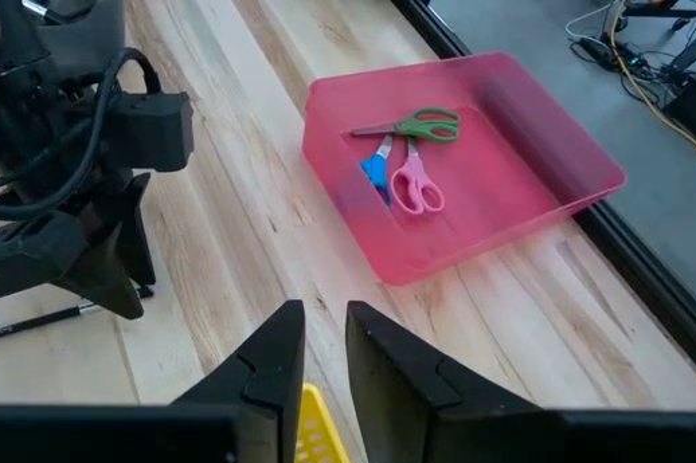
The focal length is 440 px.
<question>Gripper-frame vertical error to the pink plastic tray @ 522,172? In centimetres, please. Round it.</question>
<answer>Down: 4 cm</answer>
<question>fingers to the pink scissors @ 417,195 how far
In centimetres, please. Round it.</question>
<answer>32 cm</answer>
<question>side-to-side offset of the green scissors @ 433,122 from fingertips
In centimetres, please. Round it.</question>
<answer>Right: 15 cm</answer>
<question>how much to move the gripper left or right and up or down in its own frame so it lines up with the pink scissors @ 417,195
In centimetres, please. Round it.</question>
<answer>Right: 11 cm, then down: 4 cm</answer>
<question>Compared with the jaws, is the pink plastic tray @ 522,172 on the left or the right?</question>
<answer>Right</answer>
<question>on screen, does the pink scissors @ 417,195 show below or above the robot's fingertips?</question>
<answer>Above</answer>
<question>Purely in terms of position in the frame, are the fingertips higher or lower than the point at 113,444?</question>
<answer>Higher</answer>
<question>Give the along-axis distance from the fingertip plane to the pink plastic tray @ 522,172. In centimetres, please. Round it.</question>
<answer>37 cm</answer>
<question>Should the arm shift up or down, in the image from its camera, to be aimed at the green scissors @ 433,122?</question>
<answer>Up</answer>
